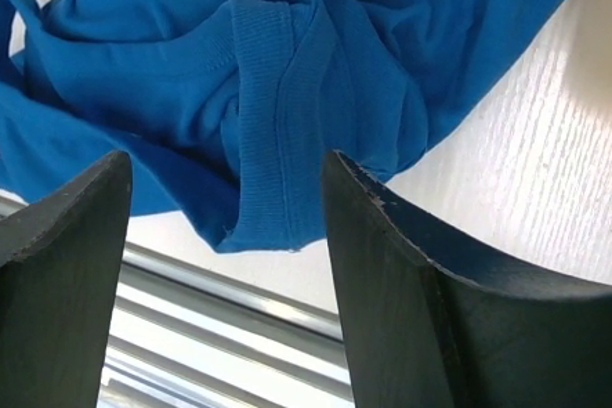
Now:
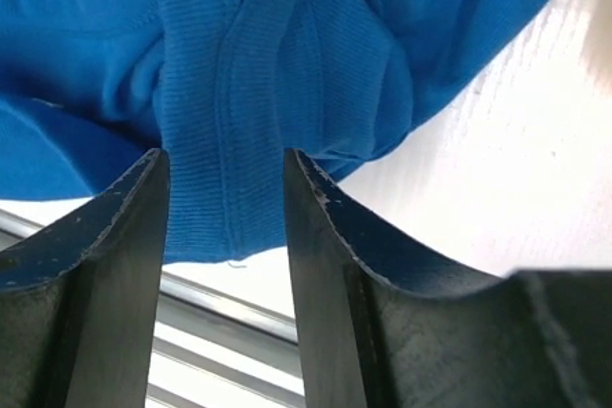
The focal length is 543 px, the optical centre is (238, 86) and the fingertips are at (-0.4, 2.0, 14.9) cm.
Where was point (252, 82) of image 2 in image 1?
[302, 109]
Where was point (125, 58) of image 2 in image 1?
[199, 95]
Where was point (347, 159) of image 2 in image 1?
[377, 172]
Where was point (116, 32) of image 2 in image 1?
[192, 75]
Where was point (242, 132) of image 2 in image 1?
[296, 146]
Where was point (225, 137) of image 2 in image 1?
[284, 150]
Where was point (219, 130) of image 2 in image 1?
[280, 145]
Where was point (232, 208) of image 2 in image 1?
[290, 203]
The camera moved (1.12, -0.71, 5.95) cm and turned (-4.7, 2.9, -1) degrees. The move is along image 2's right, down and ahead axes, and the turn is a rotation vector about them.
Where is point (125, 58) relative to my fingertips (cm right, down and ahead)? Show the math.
Same point in image 1: (199, 95)
Lens distortion: small
Without the rotation = (199, 95) rotated by (4.7, -2.9, 1) degrees = (171, 49)
Parallax in x = 171 − 125 = 46 px
Pixels from centre = 171 − 238 = -67 px
Depth = (focal length × move right − pixels from centre × move ahead) / parallax = (543 × 1.12 − (-67) × 5.95) / 46 = (608.16 − (-398.65)) / 46 = 1006.81 / 46 = 21.9 cm
Right of the camera = (x − centre x) × depth / focal length = (125 − 238) × 21.9 / 543 = -4.6 cm
Down from the camera = (y − centre y) × depth / focal length = (58 − 86) × 21.9 / 543 = -1.1 cm
From the fingertips = (right, down, depth) − fingertips = (-4.6, -1.1, 21.9) − (-0.4, 2.0, 14.9) = (-4.2, -3.1, 7.0) cm
Would the fingertips close on that exact spot? no
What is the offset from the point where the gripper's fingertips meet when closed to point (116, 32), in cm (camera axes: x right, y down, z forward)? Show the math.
Same point in image 1: (192, 75)
Lens distortion: small
Without the rotation = (192, 75) rotated by (4.7, -2.9, 1) degrees = (164, 29)
Parallax in x = 164 − 116 = 48 px
Pixels from centre = 164 − 238 = -74 px
Depth = (focal length × move right − pixels from centre × move ahead) / parallax = (543 × 1.12 − (-74) × 5.95) / 48 = (608.16 − (-440.3)) / 48 = 1048.46 / 48 = 21.8 cm
Right of the camera = (x − centre x) × depth / focal length = (116 − 238) × 21.8 / 543 = -4.9 cm
Down from the camera = (y − centre y) × depth / focal length = (32 − 86) × 21.8 / 543 = -2.2 cm
From the fingertips = (right, down, depth) − fingertips = (-4.9, -2.2, 21.8) − (-0.4, 2.0, 14.9) = (-4.5, -4.2, 6.9) cm
Would the fingertips close on that exact spot? no
